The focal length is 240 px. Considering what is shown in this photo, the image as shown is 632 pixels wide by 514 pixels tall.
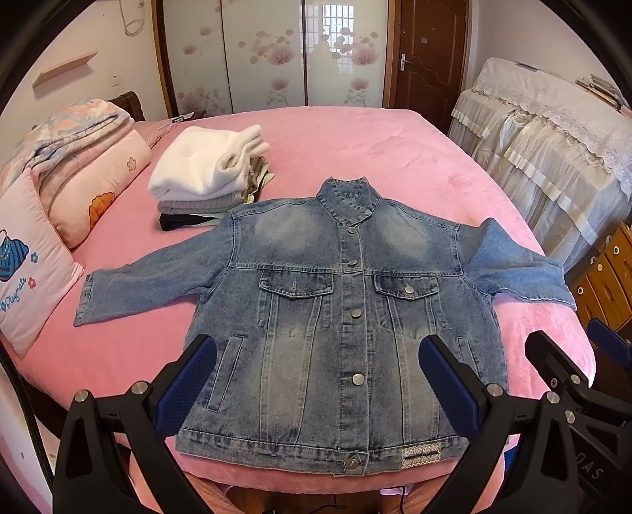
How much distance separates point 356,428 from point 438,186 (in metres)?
0.686

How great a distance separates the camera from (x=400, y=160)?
76.8cm

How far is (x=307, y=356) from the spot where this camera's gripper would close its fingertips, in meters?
0.224

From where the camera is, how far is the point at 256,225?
20.70 inches

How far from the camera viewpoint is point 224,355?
0.342m

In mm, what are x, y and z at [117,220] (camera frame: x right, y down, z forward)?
(-667, -162, 612)

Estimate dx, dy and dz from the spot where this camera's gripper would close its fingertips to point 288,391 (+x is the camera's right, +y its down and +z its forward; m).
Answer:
(-0.035, 0.135, 0.174)

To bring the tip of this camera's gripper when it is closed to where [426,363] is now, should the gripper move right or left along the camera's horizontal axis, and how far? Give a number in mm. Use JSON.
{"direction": "right", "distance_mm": 54}

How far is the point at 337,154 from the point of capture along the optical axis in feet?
2.638

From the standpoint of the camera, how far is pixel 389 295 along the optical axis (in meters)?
0.407

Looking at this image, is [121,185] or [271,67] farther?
[271,67]

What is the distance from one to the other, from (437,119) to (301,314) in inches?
126.46

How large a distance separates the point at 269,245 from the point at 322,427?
343 mm

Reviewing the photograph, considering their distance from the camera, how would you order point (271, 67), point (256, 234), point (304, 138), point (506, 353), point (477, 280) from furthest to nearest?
point (271, 67) → point (304, 138) → point (256, 234) → point (477, 280) → point (506, 353)

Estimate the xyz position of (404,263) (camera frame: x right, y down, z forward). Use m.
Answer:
(0.177, -0.009, 0.456)

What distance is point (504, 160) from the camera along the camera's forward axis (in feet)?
3.268

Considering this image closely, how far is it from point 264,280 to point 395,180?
0.495m

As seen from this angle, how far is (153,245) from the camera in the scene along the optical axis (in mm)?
523

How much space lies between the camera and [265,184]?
0.680 m

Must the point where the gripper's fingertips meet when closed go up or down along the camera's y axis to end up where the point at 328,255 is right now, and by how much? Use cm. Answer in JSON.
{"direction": "up", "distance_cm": 5.9}

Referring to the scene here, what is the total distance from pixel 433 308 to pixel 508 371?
19.3 centimetres

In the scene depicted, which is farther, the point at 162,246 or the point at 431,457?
the point at 162,246

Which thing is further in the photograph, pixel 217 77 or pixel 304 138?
pixel 217 77

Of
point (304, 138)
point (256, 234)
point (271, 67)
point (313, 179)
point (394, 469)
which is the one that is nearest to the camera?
point (394, 469)

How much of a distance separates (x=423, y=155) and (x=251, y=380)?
918 mm

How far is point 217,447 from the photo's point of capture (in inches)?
9.63

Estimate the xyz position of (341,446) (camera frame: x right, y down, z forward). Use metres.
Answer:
(0.034, 0.229, 0.252)
